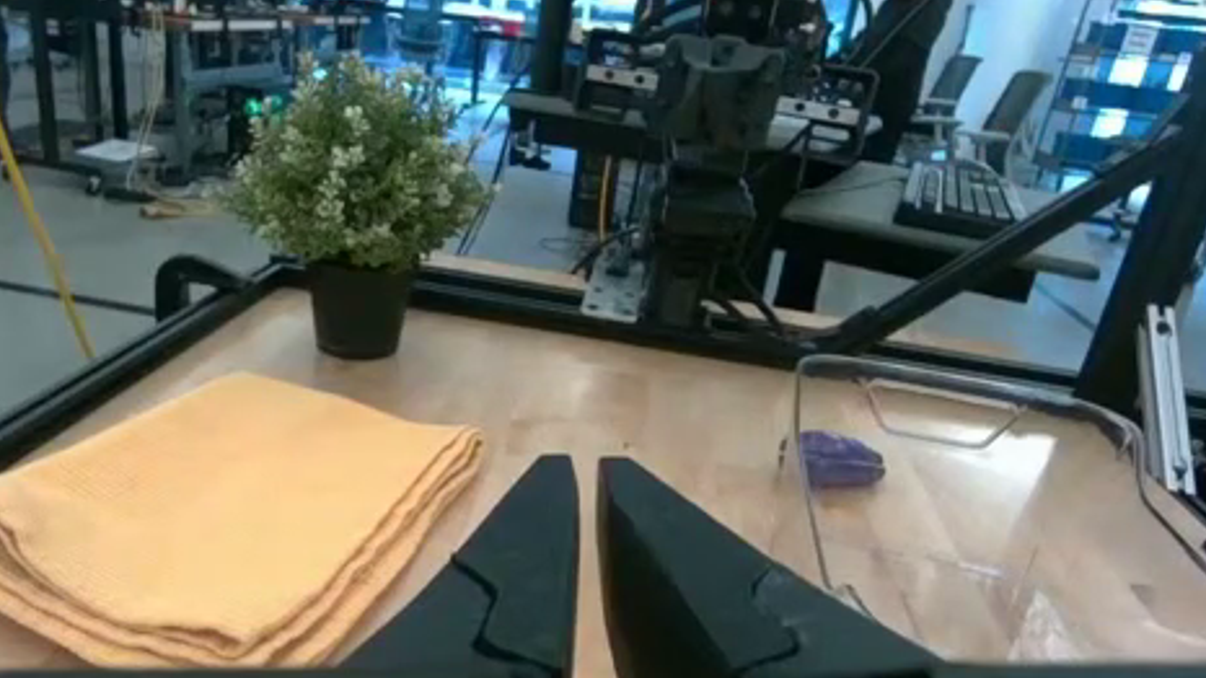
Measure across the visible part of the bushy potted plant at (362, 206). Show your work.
True span ≈ 14.4 cm
Edge pixels: (251, 141), (434, 248)
Apparent span = √((434 - 251)² + (248 - 141)²) = 212 px
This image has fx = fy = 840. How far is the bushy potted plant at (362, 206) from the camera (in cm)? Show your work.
Depth = focal length × true span / apparent span = 840 × 14.4 / 212 = 57.1 cm
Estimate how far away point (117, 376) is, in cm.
55.3
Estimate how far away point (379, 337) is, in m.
0.630
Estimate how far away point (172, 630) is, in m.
0.328
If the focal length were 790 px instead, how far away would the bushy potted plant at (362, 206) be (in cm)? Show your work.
Depth = focal length × true span / apparent span = 790 × 14.4 / 212 = 53.7 cm
